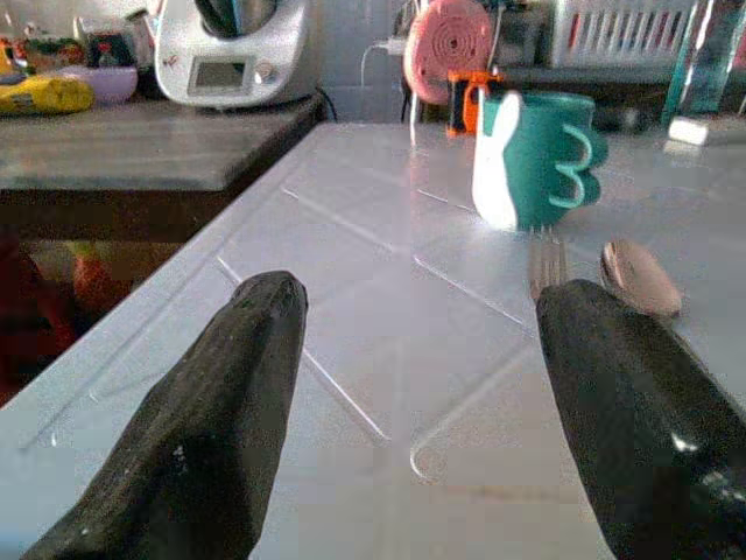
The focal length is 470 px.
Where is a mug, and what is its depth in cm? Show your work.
Location: (532, 159)
Edges: (474, 159), (599, 165)
Size in pixels = √((599 − 474)² + (165 − 159)²) = 125 px
Actual size ≈ 9.1 cm
Distance from the camera = focal length × actual size ÷ size in pixels = 470 × 9.1 ÷ 125 = 34.2 cm
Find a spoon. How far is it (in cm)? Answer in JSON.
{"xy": [638, 274], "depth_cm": 27.0}
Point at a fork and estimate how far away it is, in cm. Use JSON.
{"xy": [546, 265], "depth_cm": 31.3}
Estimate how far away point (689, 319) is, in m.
0.26
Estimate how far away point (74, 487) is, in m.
0.16
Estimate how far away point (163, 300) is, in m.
0.28
